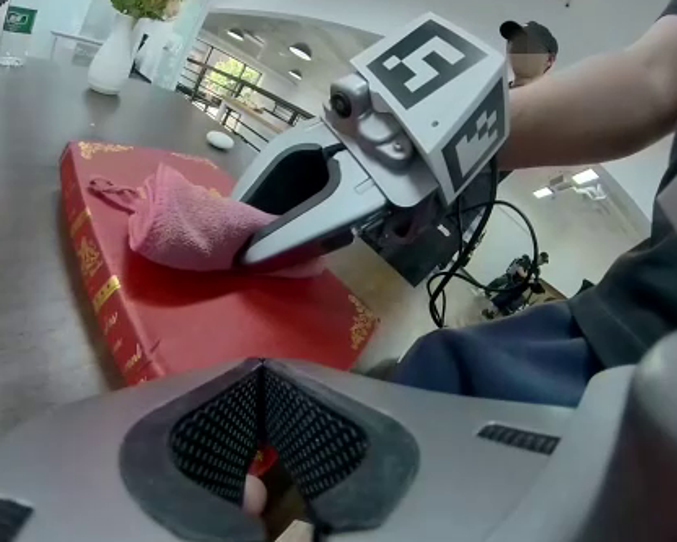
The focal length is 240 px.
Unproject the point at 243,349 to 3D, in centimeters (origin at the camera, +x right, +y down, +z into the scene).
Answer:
(-4.5, 4.0, 11.4)

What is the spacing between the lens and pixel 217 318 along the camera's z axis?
0.382 feet

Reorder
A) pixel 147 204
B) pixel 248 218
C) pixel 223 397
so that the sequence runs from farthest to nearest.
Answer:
pixel 248 218 → pixel 147 204 → pixel 223 397

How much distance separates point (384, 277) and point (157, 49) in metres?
5.57

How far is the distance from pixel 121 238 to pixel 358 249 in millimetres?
419

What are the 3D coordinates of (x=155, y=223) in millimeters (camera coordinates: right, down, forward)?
(-83, -20, 90)

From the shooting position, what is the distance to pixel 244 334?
121 mm

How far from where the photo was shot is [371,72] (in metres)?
0.12

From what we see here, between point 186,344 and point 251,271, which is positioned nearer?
point 186,344

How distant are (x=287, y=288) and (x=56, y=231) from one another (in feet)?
0.61

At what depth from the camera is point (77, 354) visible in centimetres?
8.1

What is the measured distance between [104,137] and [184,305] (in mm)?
344

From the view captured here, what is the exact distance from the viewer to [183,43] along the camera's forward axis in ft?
8.83

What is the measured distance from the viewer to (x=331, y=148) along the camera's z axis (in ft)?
0.51

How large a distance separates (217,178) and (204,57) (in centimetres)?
559.4

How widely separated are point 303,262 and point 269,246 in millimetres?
41

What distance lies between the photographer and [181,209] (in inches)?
3.97

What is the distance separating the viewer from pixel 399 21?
187.7 cm

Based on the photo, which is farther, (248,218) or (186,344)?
(248,218)

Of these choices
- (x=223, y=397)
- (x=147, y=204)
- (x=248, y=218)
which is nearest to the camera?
(x=223, y=397)

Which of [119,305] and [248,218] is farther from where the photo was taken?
[248,218]

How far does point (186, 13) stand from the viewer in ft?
7.71

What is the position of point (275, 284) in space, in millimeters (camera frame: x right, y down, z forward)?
(-42, 10, 166)
